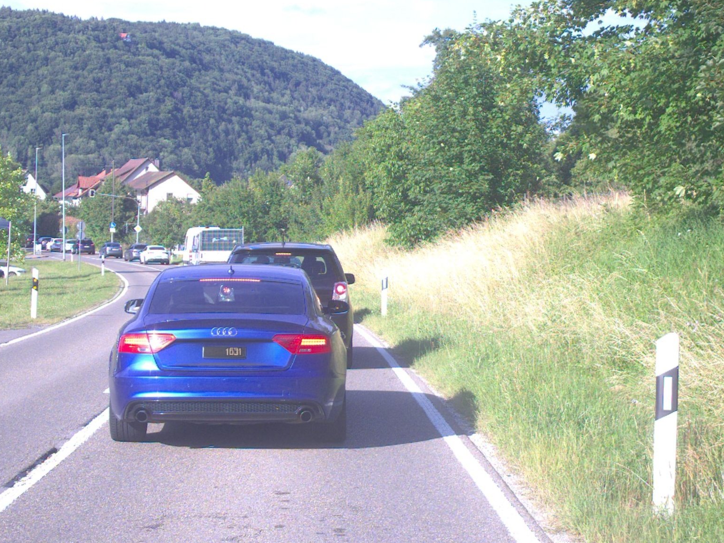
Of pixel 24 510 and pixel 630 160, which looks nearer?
pixel 24 510

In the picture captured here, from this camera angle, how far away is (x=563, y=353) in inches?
738

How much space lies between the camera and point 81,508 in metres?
9.39

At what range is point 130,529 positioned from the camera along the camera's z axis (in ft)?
29.1

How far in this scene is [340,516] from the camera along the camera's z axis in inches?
368

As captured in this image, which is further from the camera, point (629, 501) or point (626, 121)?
point (626, 121)

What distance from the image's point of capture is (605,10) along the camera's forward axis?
26434 millimetres

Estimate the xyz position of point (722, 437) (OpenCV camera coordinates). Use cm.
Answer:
(238, 109, 1070)

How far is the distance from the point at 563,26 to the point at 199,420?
51.8 ft

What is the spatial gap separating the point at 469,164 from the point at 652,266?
31161 mm

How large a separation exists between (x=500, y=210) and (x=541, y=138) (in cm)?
285

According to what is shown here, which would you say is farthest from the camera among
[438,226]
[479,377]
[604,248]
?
[438,226]

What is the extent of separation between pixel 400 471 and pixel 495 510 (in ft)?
5.61

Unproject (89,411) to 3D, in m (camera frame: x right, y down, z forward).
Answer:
(-2.52, 1.29, 14.90)

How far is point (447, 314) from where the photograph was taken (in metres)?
29.6

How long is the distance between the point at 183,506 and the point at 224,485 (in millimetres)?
865

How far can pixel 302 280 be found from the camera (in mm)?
12315

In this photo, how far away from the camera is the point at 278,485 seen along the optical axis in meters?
10.4

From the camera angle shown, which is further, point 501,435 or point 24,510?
point 501,435

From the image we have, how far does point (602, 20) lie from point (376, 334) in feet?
22.6

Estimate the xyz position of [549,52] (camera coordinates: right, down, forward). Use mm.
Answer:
(3010, -3490, 25926)

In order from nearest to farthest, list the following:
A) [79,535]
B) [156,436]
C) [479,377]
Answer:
[79,535] → [156,436] → [479,377]

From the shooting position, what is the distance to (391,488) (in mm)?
10349
